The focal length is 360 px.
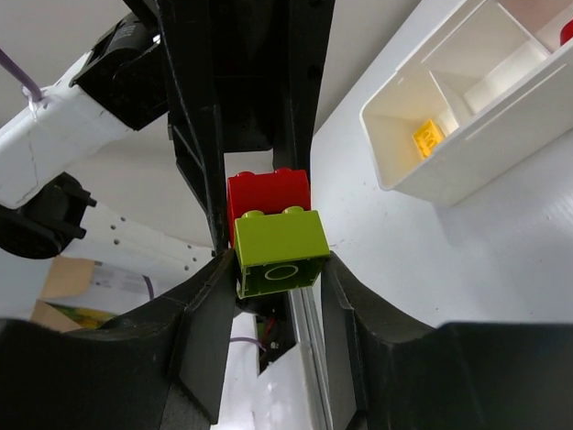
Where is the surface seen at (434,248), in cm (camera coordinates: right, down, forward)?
(16.6, 3.7, 40.0)

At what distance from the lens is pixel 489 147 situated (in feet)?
1.053

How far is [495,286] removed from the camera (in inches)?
12.95

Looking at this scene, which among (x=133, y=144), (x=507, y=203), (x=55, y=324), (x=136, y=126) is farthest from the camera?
(x=55, y=324)

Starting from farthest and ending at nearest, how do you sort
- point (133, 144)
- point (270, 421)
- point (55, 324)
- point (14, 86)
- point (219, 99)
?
point (55, 324) > point (133, 144) > point (14, 86) > point (270, 421) > point (219, 99)

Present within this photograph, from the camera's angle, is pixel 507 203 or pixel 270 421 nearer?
pixel 507 203

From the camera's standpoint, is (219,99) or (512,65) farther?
(512,65)

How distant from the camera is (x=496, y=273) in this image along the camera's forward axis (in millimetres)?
332

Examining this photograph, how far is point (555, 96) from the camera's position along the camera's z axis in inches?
11.06

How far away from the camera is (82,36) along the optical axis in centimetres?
55.0

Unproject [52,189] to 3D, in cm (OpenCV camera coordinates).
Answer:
(-26.8, -2.9, 41.2)

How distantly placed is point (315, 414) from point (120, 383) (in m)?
0.478

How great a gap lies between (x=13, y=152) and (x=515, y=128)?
0.441 metres

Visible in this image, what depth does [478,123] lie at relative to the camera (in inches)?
11.63

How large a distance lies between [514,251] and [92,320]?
814 millimetres

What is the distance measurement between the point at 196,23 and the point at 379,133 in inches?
12.32

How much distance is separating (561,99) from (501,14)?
0.426 ft

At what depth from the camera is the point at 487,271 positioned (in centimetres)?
34.0

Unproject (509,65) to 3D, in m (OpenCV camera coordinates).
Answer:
(0.245, -0.165, 0.385)

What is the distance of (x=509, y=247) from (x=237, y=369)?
528 millimetres

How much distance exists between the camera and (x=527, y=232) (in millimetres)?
320

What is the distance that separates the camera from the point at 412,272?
1.361ft

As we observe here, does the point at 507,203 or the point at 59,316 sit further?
the point at 59,316
